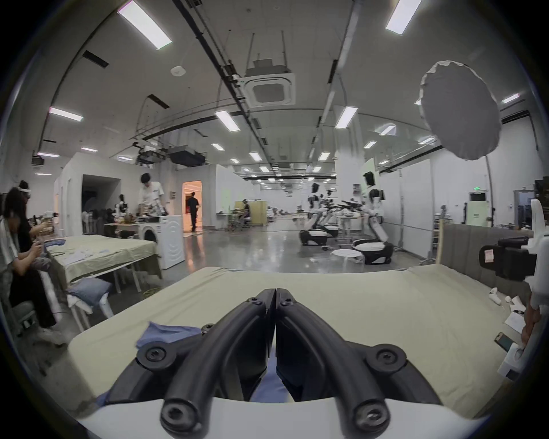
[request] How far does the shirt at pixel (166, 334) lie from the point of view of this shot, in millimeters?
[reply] 387
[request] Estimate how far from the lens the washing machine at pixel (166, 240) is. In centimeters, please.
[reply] 215.8
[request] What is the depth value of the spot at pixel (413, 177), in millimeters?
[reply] 2353
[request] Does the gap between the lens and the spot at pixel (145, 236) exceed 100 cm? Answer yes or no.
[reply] Yes
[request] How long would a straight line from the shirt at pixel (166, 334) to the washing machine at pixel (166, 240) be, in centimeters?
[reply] 220.6
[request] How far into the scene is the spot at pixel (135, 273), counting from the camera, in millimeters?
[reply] 1534
